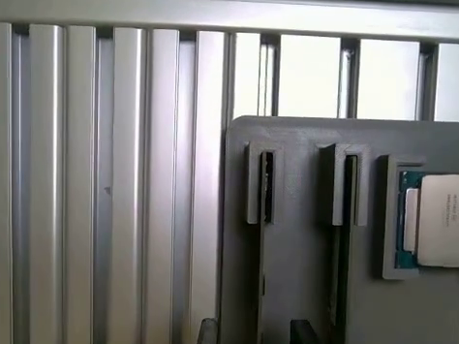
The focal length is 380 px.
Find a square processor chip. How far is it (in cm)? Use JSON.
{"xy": [452, 226], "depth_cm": 17.2}
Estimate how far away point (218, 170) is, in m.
0.189
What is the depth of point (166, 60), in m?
0.186
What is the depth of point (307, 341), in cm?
13.1
